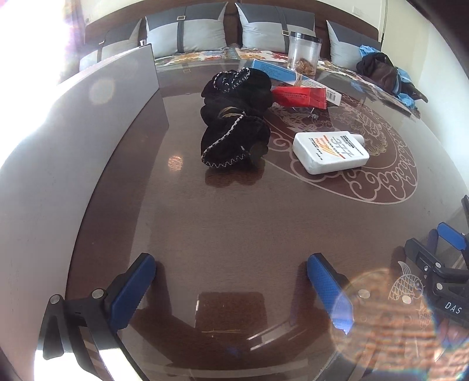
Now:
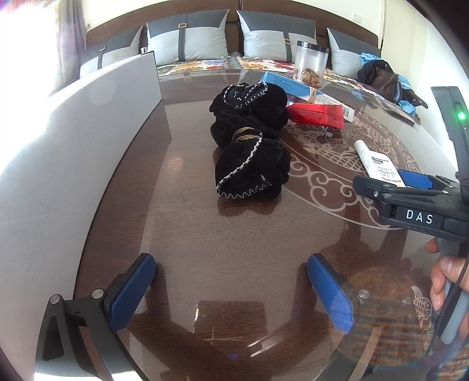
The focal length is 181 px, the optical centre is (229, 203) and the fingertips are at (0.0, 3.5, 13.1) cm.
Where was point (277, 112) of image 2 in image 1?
[261, 94]
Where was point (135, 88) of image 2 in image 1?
[133, 78]
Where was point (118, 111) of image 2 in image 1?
[117, 99]
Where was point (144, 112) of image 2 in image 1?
[142, 100]
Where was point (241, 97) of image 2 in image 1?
[229, 82]
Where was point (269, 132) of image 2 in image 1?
[253, 112]
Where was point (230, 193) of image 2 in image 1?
[214, 162]
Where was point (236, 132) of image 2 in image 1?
[222, 111]
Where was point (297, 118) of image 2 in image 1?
[282, 100]
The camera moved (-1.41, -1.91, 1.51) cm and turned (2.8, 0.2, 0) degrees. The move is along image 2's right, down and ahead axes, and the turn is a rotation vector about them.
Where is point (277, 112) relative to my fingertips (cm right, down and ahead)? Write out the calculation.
In image 1: (261, 94)
Lens distortion: noticeable, but triangulation still works here
With the camera's turn undone = (261, 94) rotated by (-2.8, -0.2, 0) degrees = (259, 106)
Parallax in x = 259 − 277 = -18 px
Pixels from centre = 259 − 229 = 30 px
Depth = (focal length × move right − pixels from centre × move ahead) / parallax = (181 × (-1.41) − 30 × 1.51) / (-18) = (-255.21 − 45.3) / (-18) = -300.51 / (-18) = 16.7 cm
Right of the camera ≈ 5.0 cm
Down from the camera ≈ -9.5 cm
From the fingertips = (right, down, depth) − fingertips = (5.0, -9.5, 16.7) − (0.0, 3.5, 13.1) = (5.0, -13.0, 3.6) cm
Would the fingertips close on that exact spot? no
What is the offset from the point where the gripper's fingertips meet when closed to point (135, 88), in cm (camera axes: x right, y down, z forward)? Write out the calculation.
In image 1: (133, 78)
Lens distortion: too large to triangulate
Estimated depth ≈ 18.3 cm
Right of the camera ≈ -12.7 cm
Down from the camera ≈ -15.5 cm
From the fingertips = (right, down, depth) − fingertips = (-12.7, -15.5, 18.3) − (0.0, 3.5, 13.1) = (-12.7, -19.0, 5.2) cm
Would the fingertips close on that exact spot? no
